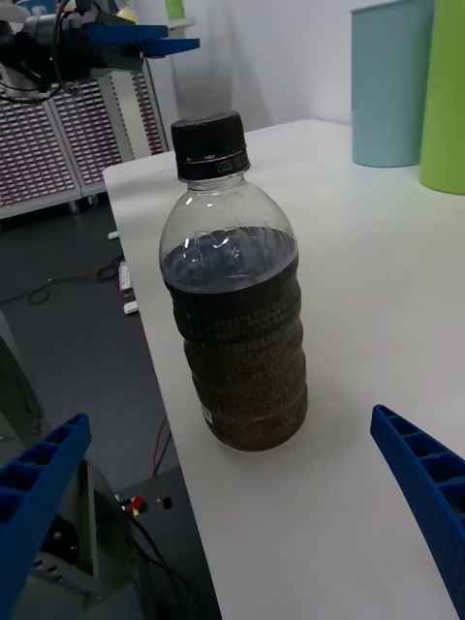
[request] So which is further, the spot at (198, 255) or the spot at (446, 220)?
[reply] spot at (446, 220)
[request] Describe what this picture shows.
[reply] A plastic bottle of dark contents stands on a white table between a robot's blue gripper fingers, with light blue and green containers behind it and another robot gripper in the background.
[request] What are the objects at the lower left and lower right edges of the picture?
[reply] Blue gripper fingers
[request] Please estimate how far the spot at (423, 186) lies from the upright PET bottle @ (235, 292). Give it in cm. Just the number.
[reply] 49.9
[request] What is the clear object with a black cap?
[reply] It is a plastic bottle partly filled with dark contents.
[request] Need to know if the spot at (204, 210) is further from the camera than the spot at (320, 384). Answer yes or no.
[reply] No.
